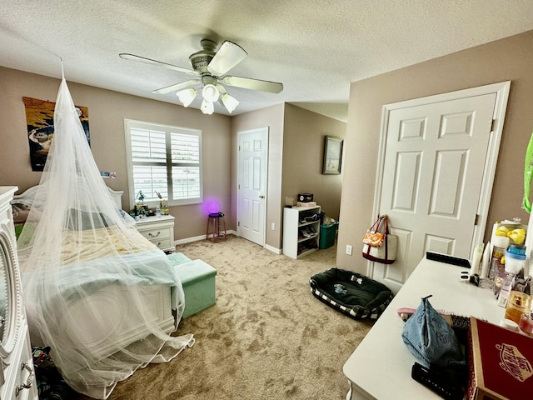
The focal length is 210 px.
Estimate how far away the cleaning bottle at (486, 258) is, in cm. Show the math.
Edges: (489, 241), (483, 278)
Actual size ≈ 23.2 cm
Size in the image = √((489 - 483)² + (278 - 241)²) = 37 px
Distance = focal length · actual size / size in the image = 210 · 23.2 / 37 = 131.7 cm
